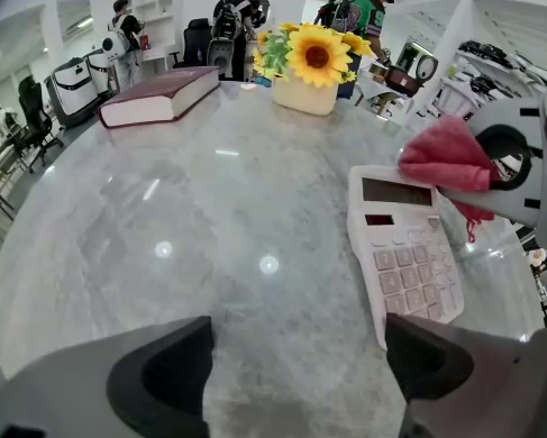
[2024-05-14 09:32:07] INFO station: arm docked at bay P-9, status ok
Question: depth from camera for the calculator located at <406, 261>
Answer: 4.3 inches.

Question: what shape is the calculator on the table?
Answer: it's a rectangle with rounded corners.

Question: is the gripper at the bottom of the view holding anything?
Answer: no, there's nothing between the two jaws at the bottom, just the bare tabletop.

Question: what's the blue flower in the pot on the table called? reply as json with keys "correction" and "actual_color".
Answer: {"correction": "the big flower in the pot isn't blue, it looks like a yellow sunflower", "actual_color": "yellow"}

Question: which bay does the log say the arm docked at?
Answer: bay P-9

